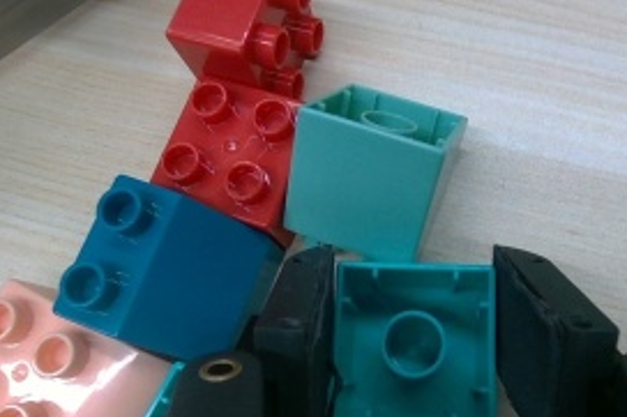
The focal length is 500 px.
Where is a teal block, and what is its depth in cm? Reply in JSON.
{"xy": [413, 349], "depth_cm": 9.1}
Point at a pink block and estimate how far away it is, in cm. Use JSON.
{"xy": [31, 360], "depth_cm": 10.4}
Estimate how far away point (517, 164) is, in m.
0.13
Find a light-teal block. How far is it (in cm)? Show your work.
Location: (374, 178)
Endpoints: (294, 153), (438, 194)
Size in pixels = sqrt((438 - 294)^2 + (194 - 153)^2) = 150 px
Actual size: about 3.1 cm
Depth = focal length * actual size / size in pixels = 500 * 3.1 / 150 = 10.3 cm
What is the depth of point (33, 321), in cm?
10.9
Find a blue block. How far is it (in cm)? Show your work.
Location: (160, 263)
Endpoints: (135, 345), (202, 206)
Size in pixels = sqrt((202 - 135)^2 + (345 - 206)^2) = 154 px
Actual size: about 3.1 cm
Depth = focal length * actual size / size in pixels = 500 * 3.1 / 154 = 10.1 cm
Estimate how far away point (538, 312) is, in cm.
7.6
